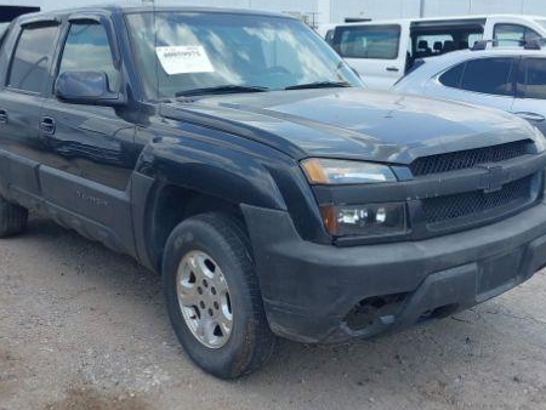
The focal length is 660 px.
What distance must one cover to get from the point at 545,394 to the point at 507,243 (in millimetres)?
816

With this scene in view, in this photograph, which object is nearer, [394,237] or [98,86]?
[394,237]

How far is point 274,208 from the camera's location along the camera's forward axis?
2782 mm

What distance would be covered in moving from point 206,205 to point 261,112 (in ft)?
1.86

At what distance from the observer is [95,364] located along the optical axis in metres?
3.56

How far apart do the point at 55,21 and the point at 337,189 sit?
9.74 feet

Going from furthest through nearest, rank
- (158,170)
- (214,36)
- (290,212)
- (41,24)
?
(41,24)
(214,36)
(158,170)
(290,212)

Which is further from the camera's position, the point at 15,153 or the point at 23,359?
the point at 15,153

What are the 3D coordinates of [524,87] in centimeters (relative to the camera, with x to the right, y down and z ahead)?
(250, -116, 656)

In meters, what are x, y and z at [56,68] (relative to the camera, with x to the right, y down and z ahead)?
(-1.49, -0.94, 4.53)

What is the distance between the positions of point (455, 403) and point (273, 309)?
3.49 feet

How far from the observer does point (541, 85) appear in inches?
254

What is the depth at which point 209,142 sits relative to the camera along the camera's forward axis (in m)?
3.13

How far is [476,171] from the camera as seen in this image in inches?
121

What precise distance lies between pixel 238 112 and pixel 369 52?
8.96m

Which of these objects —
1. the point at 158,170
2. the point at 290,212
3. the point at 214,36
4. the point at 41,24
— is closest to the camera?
the point at 290,212

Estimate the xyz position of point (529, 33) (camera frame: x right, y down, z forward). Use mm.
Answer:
(3722, -2489, 9585)

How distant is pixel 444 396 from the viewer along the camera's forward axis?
3.24 m

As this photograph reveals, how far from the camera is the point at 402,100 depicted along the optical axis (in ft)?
12.6

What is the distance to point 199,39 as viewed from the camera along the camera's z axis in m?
3.97

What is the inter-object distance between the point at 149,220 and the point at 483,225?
1.73 metres

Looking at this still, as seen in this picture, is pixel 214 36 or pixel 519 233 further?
pixel 214 36

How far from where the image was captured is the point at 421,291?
2.76 meters
